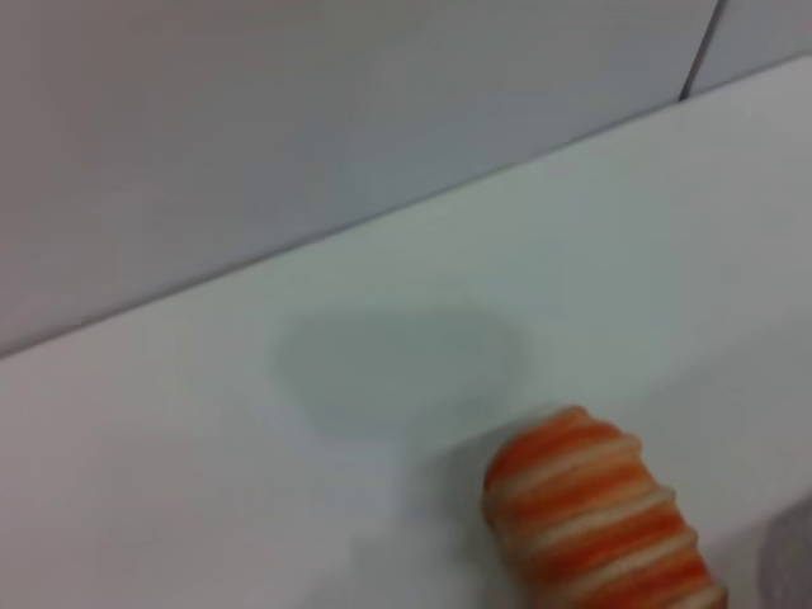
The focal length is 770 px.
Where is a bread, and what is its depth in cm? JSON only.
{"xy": [593, 536], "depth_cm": 25.3}
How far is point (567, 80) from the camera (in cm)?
32.9
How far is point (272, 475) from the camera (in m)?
0.32
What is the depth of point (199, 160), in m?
0.28
